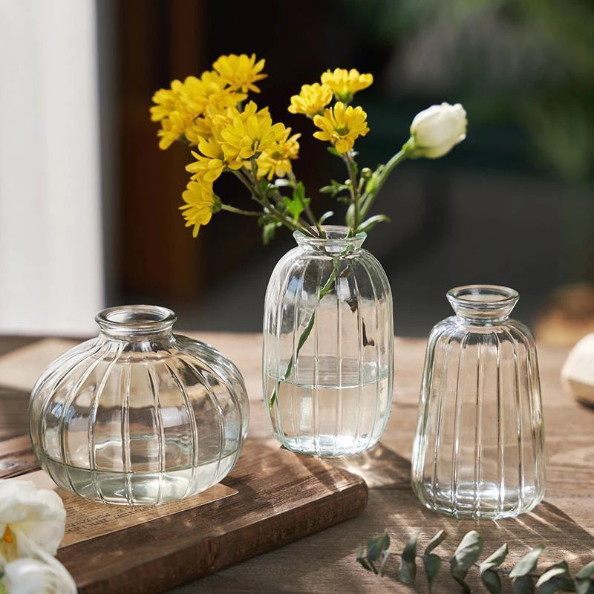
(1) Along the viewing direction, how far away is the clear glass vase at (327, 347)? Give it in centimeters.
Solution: 76 cm
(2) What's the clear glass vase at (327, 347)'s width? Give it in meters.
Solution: 0.07 m
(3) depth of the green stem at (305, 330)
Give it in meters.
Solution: 0.74 m
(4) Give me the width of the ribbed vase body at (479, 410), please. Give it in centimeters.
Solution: 6 cm
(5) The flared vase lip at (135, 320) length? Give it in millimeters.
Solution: 41 mm
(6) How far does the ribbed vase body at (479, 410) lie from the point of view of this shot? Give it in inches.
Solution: 28 in
